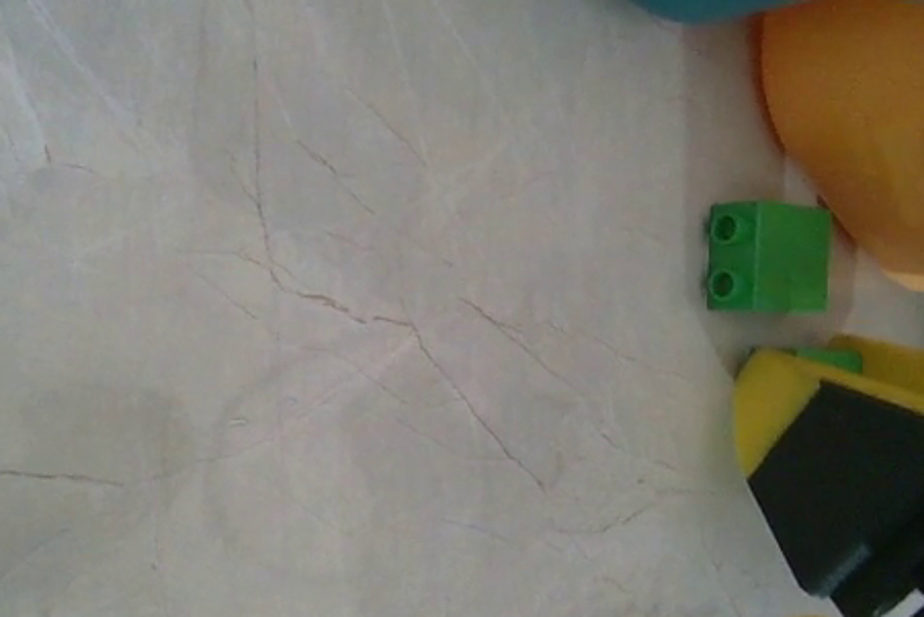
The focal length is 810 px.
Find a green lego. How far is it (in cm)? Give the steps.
Location: (767, 249)
Endpoints: (766, 311), (770, 202)
Size in pixels = √((770 − 766)² + (311 − 202)²) = 109 px
Actual size ≈ 3.1 cm
Depth = focal length × actual size ÷ size in pixels = 810 × 3.1 ÷ 109 = 23.0 cm
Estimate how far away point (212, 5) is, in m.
0.151
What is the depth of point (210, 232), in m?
0.154
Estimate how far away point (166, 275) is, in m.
0.150
